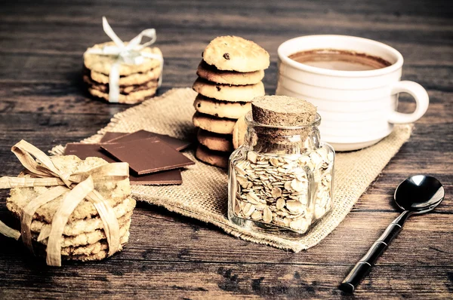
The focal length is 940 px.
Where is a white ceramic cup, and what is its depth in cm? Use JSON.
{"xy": [349, 91], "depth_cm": 68.4}
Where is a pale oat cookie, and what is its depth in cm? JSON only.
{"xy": [79, 223], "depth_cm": 55.6}
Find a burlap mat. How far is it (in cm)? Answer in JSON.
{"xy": [214, 182], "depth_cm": 66.7}
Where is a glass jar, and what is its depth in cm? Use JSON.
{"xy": [281, 178], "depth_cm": 57.7}
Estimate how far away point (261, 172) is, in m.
0.581
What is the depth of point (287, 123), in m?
0.583
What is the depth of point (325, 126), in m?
0.698
